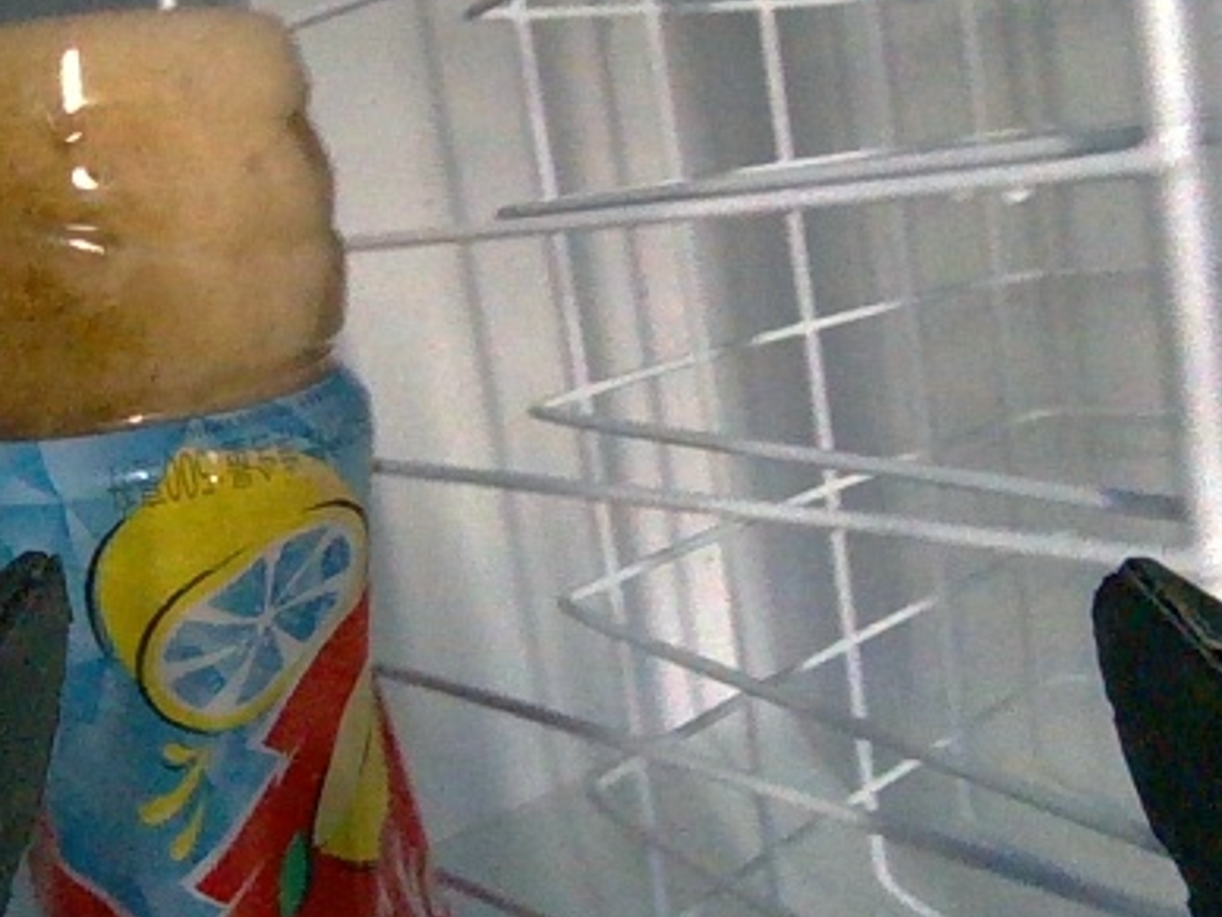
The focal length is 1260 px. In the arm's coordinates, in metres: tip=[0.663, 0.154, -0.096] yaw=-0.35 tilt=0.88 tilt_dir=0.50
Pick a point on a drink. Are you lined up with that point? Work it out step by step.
Drink: at (171, 594)
Spot straight below the gripper: (209, 545)
Gap right in the picture: about -0.003 m
Gap up in the picture: about -0.005 m
Picture right, in the arm's axes = (cos(yaw), sin(yaw)) = (cos(-0.35), sin(-0.35)) = (0.939, -0.343)
Picture up, in the arm's axes = (-sin(yaw), cos(yaw)) = (0.343, 0.939)
Move = gap right * picture right + gap up * picture up = -0.003 * (0.939, -0.343) + (-0.005) * (0.343, 0.939) = (-0.005, -0.004) m
Target = tip + move = (0.663, 0.154) + (-0.005, -0.004) = (0.658, 0.150) m
Length of the move = sqrt((-0.005)^2 + (-0.004)^2) = 0.006 m
Lined up (within 0.02 m)? 0.006 < 0.02, so yes
